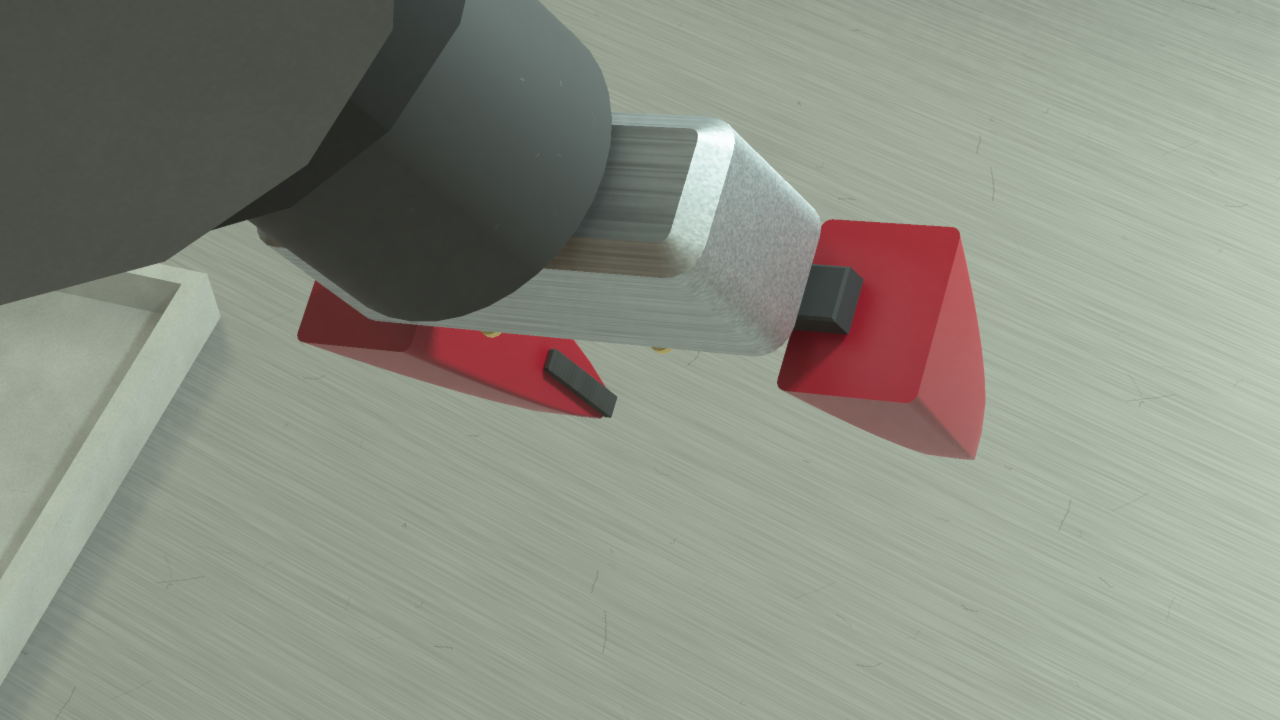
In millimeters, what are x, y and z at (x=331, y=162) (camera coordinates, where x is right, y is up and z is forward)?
(-41, 26, 408)

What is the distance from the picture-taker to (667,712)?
0.885 meters

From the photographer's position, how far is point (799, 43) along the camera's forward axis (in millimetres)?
1064

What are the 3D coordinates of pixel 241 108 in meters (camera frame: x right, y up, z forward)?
(-0.047, 0.030, 0.363)

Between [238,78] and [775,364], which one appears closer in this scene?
[238,78]

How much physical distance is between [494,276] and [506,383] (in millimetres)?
99

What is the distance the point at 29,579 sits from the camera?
0.922 m

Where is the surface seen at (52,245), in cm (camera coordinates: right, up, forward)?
(-7.1, 1.4, 37.1)

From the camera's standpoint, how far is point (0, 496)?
96.4 cm

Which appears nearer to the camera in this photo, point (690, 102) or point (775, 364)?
point (775, 364)

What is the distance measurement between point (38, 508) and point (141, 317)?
3.21 inches

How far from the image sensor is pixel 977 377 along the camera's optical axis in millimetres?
516

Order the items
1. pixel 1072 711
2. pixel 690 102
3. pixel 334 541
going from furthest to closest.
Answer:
pixel 690 102, pixel 334 541, pixel 1072 711

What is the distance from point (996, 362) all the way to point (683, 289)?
51.0cm

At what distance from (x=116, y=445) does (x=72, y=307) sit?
7.6 centimetres

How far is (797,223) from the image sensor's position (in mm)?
477

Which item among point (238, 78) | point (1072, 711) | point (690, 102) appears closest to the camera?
point (238, 78)

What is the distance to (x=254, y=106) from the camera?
0.363 m

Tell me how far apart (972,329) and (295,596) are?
1.507 ft

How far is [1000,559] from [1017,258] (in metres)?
0.121

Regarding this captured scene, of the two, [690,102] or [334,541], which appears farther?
[690,102]

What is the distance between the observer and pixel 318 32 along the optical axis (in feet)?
1.172

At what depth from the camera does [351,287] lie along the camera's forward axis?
461 mm
